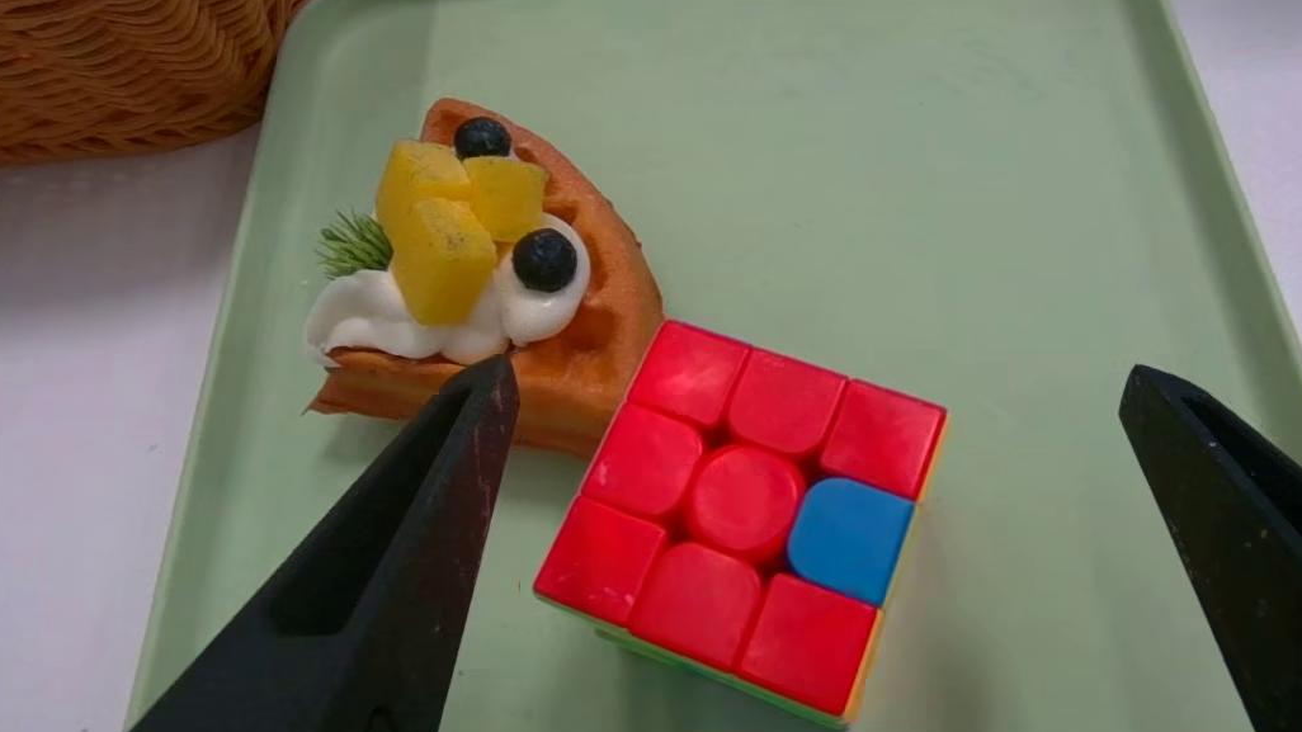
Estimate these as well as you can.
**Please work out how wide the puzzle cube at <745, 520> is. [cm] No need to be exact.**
Roughly 6cm.

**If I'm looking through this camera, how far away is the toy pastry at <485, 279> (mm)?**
Approximately 170mm.

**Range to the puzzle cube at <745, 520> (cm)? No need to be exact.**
It's about 14cm away.

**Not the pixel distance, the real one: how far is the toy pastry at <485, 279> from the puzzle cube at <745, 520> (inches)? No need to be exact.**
The distance is about 3in.

